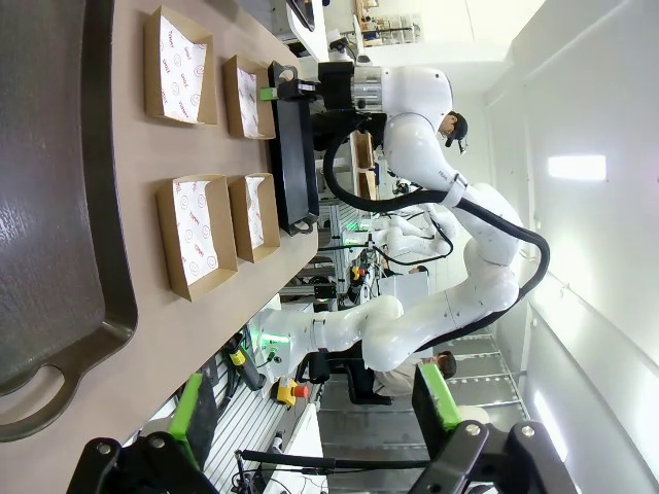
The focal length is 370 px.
How far into the scene is the spot at <465, 198>, counting from the camera? Measure in cm.
It's roughly 60 centimeters from the lens.

Check whether the distance from the camera to the spot at <601, 181> exceeds 140 centimeters. Return a boolean.
True

Is the camera closer to the spot at <555, 208> than to the spot at <333, 286>? Return a boolean.
False

Are the camera and the spot at <478, 47> separated by more than 200 centimeters? Return a boolean.
True

Measure the spot at <63, 155> to the spot at <601, 181>, straight line. Measure in cm.
314 centimeters

Estimate how far from the lens the spot at <557, 97> is. Measure in cm.
That's 274 centimeters.

